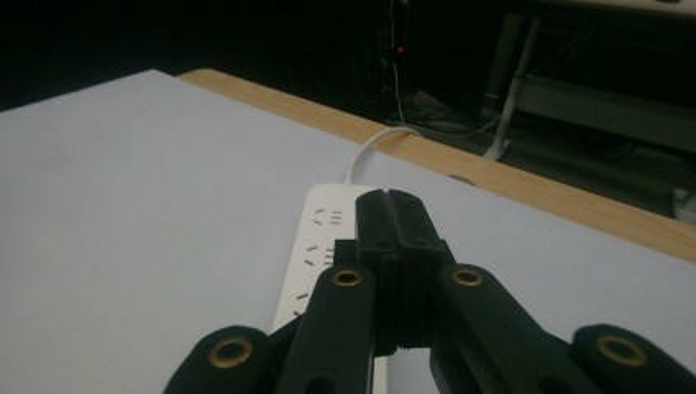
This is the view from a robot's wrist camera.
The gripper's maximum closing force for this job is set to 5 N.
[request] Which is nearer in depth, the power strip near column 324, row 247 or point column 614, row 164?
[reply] the power strip near column 324, row 247
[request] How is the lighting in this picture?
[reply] Dim, with a very dark background.
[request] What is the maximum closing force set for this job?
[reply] The maximum closing force is set to 5 N.
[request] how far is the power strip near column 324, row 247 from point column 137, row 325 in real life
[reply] 13.7 cm
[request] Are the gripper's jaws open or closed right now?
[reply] The gripper is closed, with its two fingertips pressed together.
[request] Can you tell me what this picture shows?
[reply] A black gripper is held over a white power strip lying on a pale tabletop with a wooden edge, with a dark room behind it.
